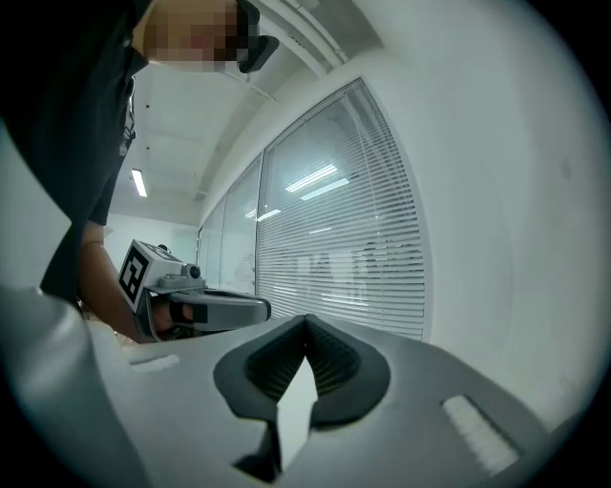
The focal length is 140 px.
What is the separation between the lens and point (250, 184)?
1.607m

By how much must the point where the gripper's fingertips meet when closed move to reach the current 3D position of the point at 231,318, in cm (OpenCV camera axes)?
(-6.3, 2.0, 1.4)

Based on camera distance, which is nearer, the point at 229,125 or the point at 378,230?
the point at 378,230

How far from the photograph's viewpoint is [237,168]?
2.070 meters

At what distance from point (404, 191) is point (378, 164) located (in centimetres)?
19.2

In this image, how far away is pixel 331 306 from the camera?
666 millimetres

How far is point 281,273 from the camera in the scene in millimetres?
963

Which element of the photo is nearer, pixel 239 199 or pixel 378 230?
pixel 378 230

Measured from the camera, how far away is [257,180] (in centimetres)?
147.7

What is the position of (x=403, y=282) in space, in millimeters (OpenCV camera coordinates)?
(377, 151, 477)

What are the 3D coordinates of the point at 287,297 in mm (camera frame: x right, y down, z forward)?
(-106, 352, 888)

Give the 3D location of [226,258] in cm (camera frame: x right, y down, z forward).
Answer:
(-107.1, 21.8, 184.7)

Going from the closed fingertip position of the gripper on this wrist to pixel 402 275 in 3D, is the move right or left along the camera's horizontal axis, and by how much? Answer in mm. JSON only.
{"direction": "right", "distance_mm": 382}

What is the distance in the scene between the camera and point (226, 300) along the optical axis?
0.124 meters

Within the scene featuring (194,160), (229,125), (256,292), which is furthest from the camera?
(194,160)

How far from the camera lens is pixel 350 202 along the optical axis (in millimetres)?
681

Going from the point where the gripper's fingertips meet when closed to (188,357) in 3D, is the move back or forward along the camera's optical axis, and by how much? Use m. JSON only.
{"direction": "back", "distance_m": 0.064}

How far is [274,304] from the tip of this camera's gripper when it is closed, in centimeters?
97.2

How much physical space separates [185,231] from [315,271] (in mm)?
4949

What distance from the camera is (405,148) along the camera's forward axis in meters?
0.512

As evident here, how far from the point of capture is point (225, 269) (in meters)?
1.817

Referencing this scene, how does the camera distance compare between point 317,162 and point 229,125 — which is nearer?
point 317,162

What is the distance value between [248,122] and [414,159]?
301.8cm

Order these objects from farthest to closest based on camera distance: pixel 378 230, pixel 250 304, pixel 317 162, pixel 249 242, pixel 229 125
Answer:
pixel 229 125 > pixel 249 242 > pixel 317 162 > pixel 378 230 > pixel 250 304

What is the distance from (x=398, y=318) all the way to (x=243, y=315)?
22.82 inches

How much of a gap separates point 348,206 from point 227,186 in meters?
2.394

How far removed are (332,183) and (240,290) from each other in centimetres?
135.0
